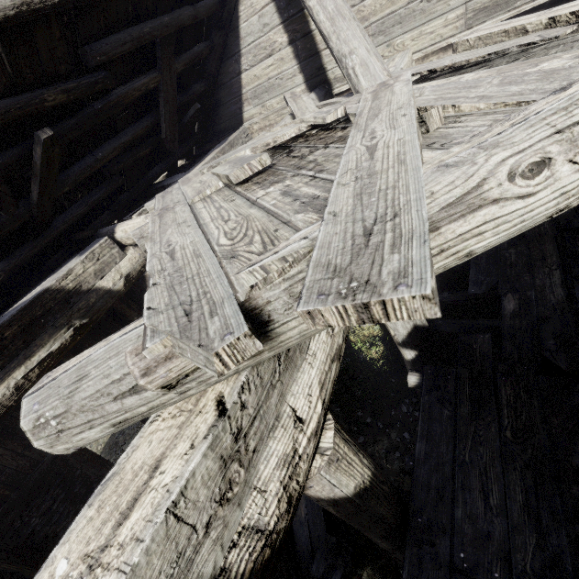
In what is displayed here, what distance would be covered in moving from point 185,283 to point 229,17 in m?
7.28

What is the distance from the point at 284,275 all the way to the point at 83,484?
8505 millimetres

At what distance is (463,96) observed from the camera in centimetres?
172

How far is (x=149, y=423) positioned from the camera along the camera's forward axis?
1.36 meters

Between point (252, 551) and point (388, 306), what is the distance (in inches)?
50.0

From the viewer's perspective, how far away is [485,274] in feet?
15.9

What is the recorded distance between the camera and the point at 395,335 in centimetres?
438

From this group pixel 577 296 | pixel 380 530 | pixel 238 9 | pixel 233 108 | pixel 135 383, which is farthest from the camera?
pixel 233 108

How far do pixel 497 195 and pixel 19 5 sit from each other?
4.52 metres

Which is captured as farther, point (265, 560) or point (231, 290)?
point (265, 560)

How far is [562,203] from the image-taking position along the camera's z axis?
1.05 metres

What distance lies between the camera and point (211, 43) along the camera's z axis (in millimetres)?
6212

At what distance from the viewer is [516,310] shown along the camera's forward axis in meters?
4.22

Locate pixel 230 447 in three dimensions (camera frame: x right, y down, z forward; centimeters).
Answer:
(-25, 67, 126)

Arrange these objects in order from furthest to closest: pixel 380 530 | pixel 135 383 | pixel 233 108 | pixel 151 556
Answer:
pixel 233 108
pixel 380 530
pixel 135 383
pixel 151 556

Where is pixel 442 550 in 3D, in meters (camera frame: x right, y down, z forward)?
(1.45, 2.47, 2.79)

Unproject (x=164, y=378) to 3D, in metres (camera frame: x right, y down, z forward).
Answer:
(-0.48, 0.34, 1.13)

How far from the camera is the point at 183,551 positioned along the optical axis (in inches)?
42.6

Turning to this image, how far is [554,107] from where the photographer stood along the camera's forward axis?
1.03m

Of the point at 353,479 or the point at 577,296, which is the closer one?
the point at 353,479

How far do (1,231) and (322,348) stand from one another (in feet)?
15.5

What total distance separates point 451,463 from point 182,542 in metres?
3.21
